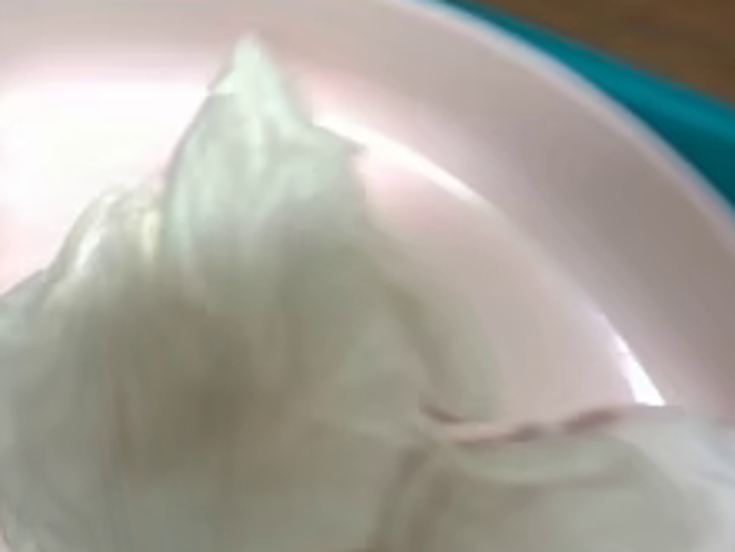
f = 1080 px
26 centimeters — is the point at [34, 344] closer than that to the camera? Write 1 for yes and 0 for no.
1
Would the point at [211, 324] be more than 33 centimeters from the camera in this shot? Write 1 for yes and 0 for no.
0
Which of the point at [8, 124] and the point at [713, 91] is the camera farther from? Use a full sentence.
Between the point at [8, 124] and the point at [713, 91], the object deeper in the scene is the point at [713, 91].
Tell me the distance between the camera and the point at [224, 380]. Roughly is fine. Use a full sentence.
The z-distance from the camera to the point at [224, 380] is 15 centimeters.
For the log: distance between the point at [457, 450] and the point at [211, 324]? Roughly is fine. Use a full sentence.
The vector from the point at [457, 450] to the point at [211, 324] has a length of 4 centimeters.
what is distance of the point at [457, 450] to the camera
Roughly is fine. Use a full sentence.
The picture puts the point at [457, 450] at a depth of 15 centimeters.
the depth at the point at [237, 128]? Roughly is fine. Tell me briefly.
The point at [237, 128] is at a depth of 15 centimeters.
